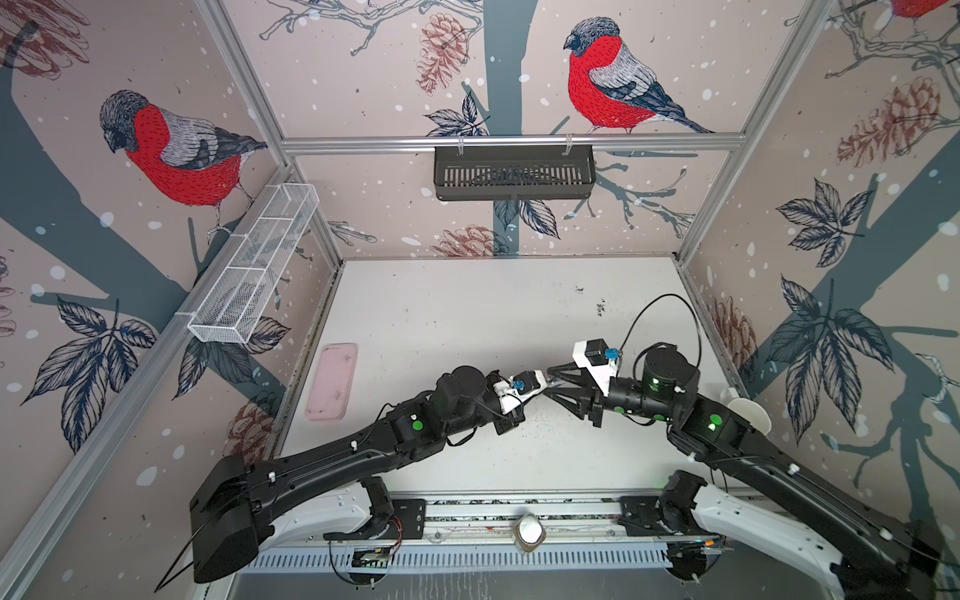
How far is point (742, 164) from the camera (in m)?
0.984
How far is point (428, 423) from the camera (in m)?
0.567
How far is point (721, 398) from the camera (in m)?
0.851
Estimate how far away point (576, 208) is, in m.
1.160
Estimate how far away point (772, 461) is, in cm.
47.0
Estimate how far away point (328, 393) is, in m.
0.913
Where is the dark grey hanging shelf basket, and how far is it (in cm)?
(461, 172), 97.3 cm
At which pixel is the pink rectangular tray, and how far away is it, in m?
(328, 397), 0.903 m
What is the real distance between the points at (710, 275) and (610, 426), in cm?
59.9
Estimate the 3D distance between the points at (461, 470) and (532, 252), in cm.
74.2
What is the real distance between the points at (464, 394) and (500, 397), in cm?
9.4
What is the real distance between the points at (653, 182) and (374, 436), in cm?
100.9
